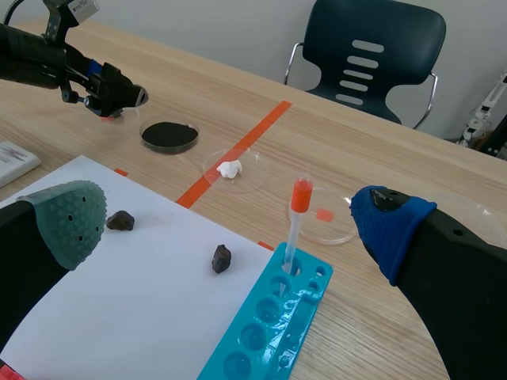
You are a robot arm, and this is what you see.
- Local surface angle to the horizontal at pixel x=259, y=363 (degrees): 4
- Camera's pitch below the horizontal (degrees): 45
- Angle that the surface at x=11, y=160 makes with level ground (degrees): 0
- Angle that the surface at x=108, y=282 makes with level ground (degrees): 0
